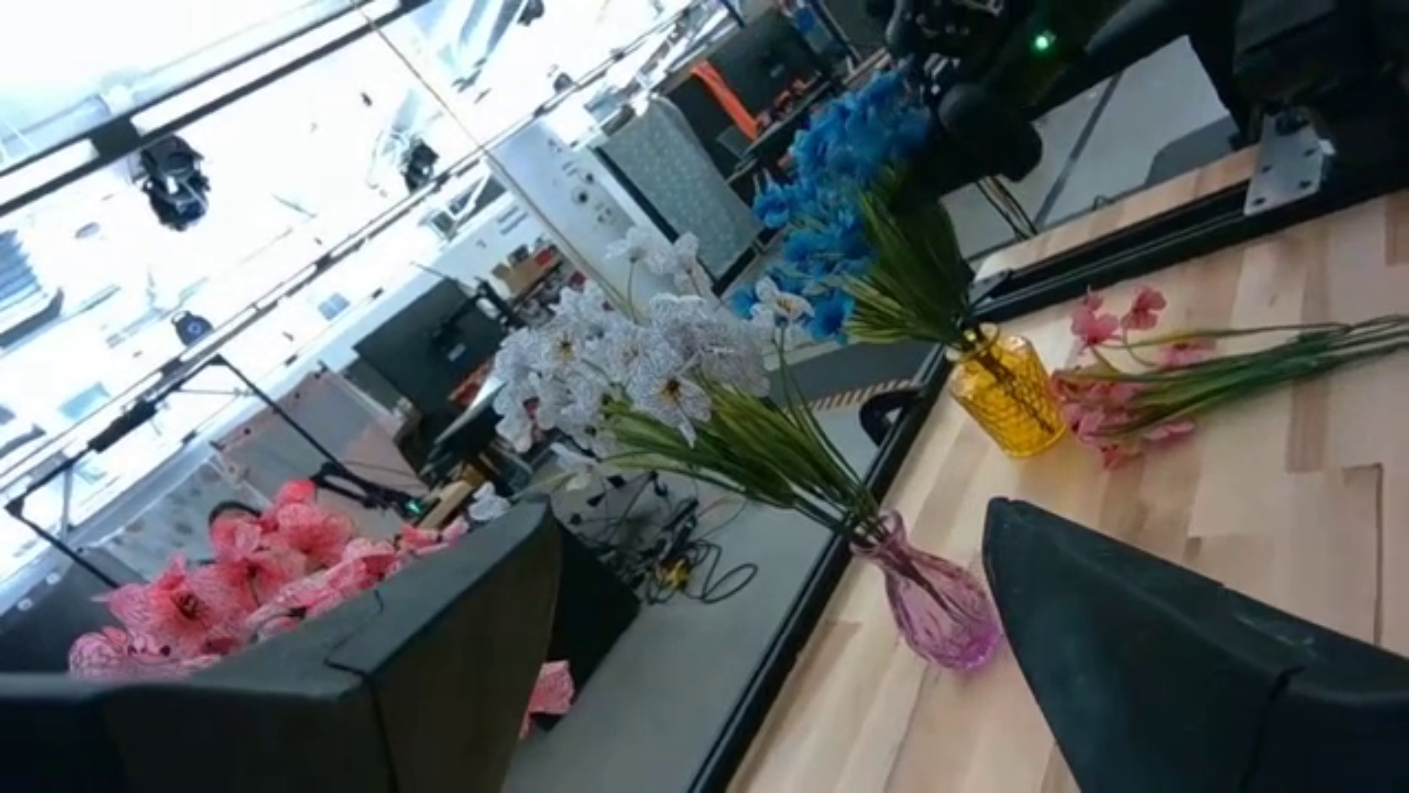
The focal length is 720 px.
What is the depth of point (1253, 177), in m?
0.606
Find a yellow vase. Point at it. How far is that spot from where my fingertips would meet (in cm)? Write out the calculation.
Where the fingertips would meet: at (776, 528), depth ≈ 11.0 cm
Yellow vase: at (1000, 388), depth ≈ 55.6 cm
Ahead = object depth − fingertip depth = 55.6 − 11.0 = 44.6 cm
Right of the fingertips ≈ 21.6 cm
Down from the fingertips ≈ -3.0 cm
Total distance = √(ahead² + right² + down²) = √(44.6² + 21.6² + (-3.0)²) = 49.6 cm
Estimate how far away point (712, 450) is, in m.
0.371
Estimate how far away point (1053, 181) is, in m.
3.254
